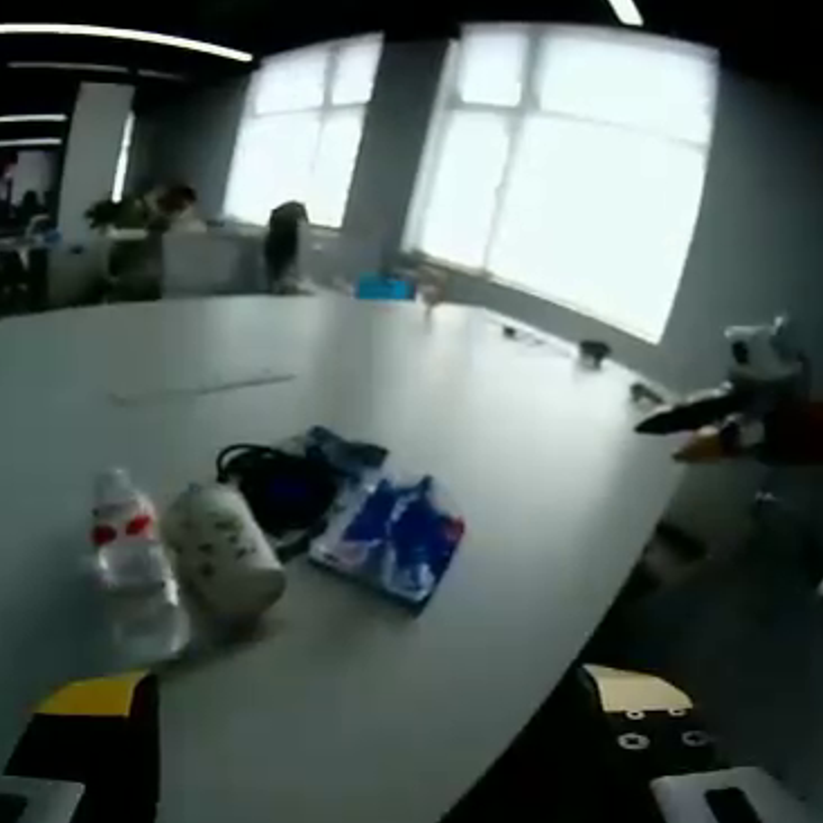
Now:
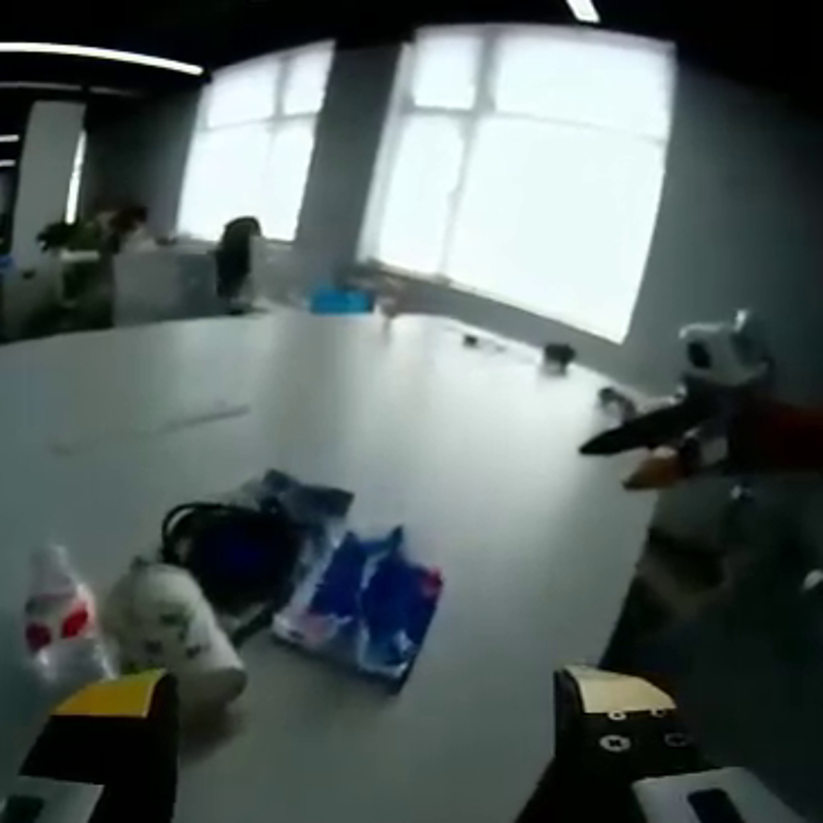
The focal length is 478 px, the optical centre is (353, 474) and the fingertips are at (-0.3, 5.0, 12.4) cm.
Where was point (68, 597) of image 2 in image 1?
[131, 505]
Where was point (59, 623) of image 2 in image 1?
[123, 525]
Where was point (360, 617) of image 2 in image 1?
[389, 541]
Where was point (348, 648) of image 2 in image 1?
[377, 572]
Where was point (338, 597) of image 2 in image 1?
[369, 529]
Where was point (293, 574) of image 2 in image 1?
[329, 512]
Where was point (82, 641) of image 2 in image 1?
[142, 543]
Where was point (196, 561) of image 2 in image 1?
[245, 491]
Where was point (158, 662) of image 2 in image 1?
[206, 564]
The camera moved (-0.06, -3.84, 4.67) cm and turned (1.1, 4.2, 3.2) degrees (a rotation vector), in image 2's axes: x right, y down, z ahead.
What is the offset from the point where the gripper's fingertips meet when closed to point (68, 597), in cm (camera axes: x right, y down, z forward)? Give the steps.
Match in image 1: (131, 505)
Lens distortion: too large to triangulate
Depth by eye ≈ 24.9 cm
Right of the camera ≈ -17.5 cm
Down from the camera ≈ 7.5 cm
From the fingertips = (right, down, depth) − fingertips = (-17.5, 7.5, 24.9) − (-0.3, 5.0, 12.4) = (-17.2, 2.5, 12.5) cm
Between the fingers? no
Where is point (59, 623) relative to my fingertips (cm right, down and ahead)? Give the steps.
Match in image 1: (123, 525)
Lens distortion: too large to triangulate
Depth by eye ≈ 23.0 cm
Right of the camera ≈ -17.1 cm
Down from the camera ≈ 8.7 cm
From the fingertips = (right, down, depth) − fingertips = (-17.1, 8.7, 23.0) − (-0.3, 5.0, 12.4) = (-16.8, 3.7, 10.6) cm
Between the fingers? no
